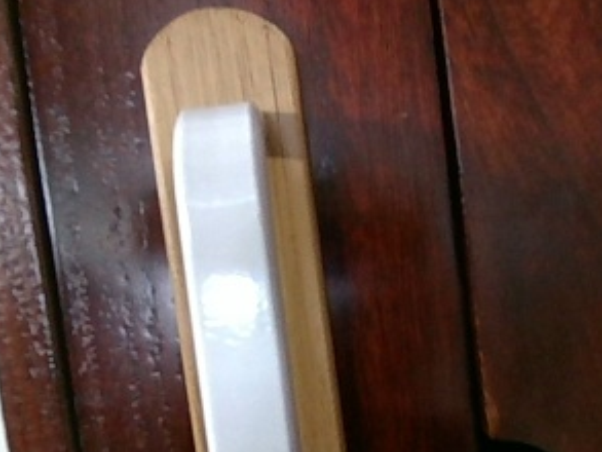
Tell me if the spot at pixel (x=582, y=1) is farther away than the white handle at (x=239, y=411).
A) Yes
B) No
A)
Please determine how far apart the spot at pixel (x=448, y=354) and the white handle at (x=239, y=411) are.
A) 15.7 cm
B) 28.4 cm
C) 8.7 cm
D) 4.8 cm
D)
Find which of the spot at pixel (x=204, y=282) and the spot at pixel (x=448, y=354) lies farther from the camera.
A) the spot at pixel (x=448, y=354)
B) the spot at pixel (x=204, y=282)
A)
Tell me the distance between the camera and the spot at pixel (x=529, y=389).
A) 33.5 cm
B) 73.2 cm
C) 160.2 cm
D) 15.3 cm
D)
